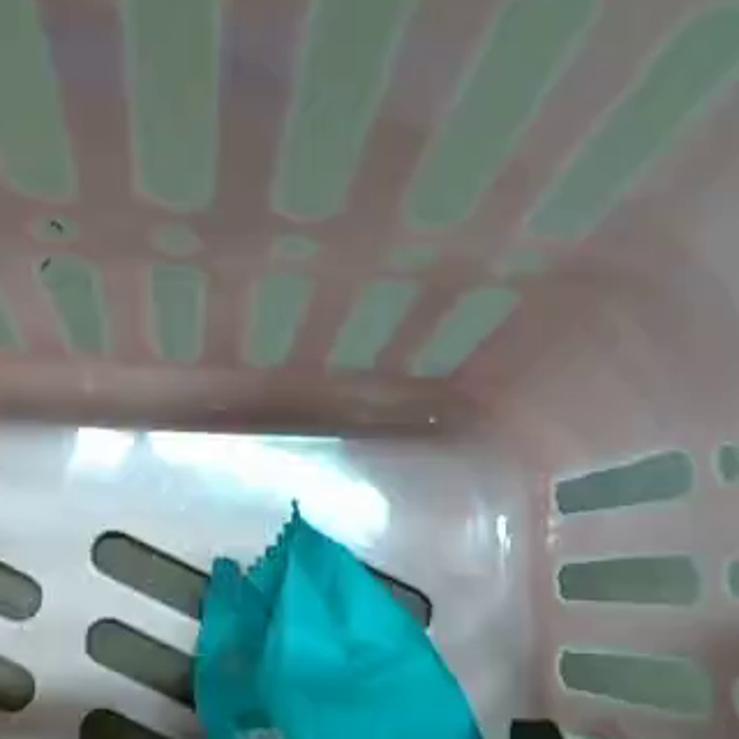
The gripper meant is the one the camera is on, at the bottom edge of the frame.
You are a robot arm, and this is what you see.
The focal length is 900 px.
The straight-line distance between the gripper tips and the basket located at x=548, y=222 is 9.8 cm.
